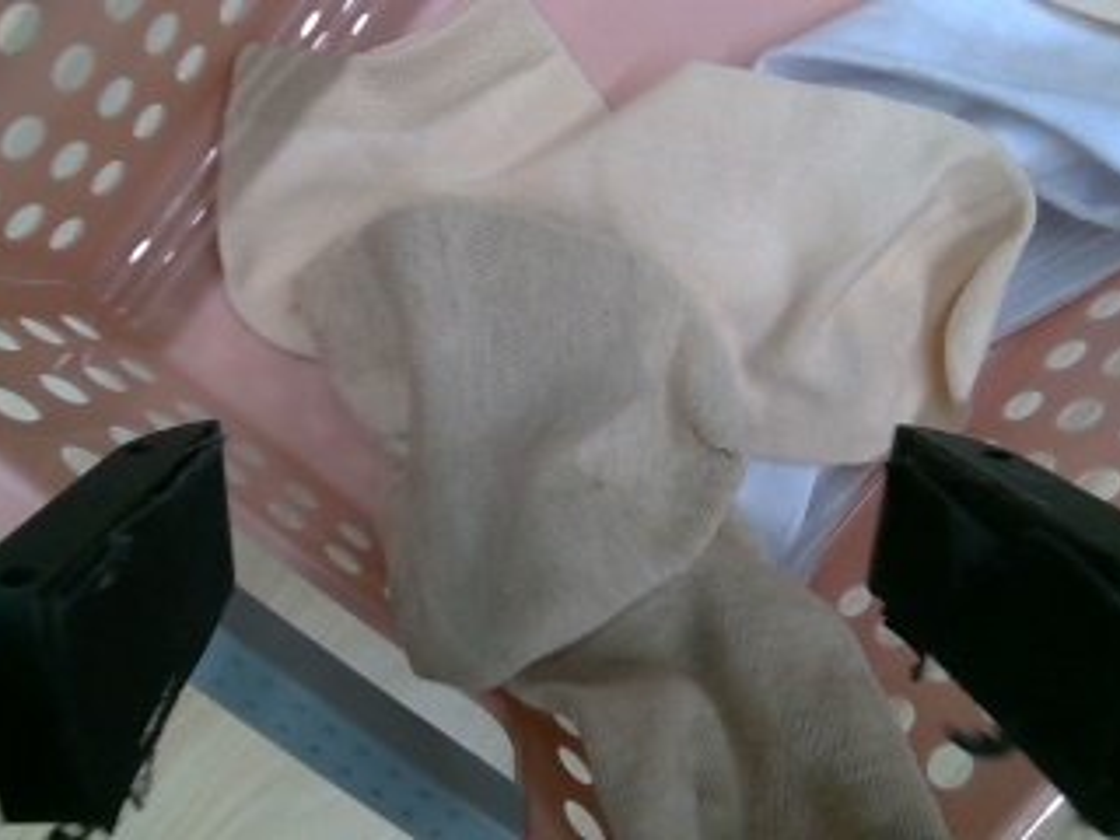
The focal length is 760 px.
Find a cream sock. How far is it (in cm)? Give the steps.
Location: (824, 204)
Opposite edges: (228, 134), (995, 310)
Span in the image = √((995 - 228)² + (310 - 134)²) = 787 px
True span ≈ 17.5 cm
Distance = focal length × true span / span in the image = 760 × 17.5 / 787 = 16.9 cm
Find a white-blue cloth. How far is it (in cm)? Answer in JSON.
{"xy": [1097, 96], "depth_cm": 15.7}
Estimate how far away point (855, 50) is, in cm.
16.2
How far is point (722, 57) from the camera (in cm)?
18.4
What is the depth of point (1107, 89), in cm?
16.2
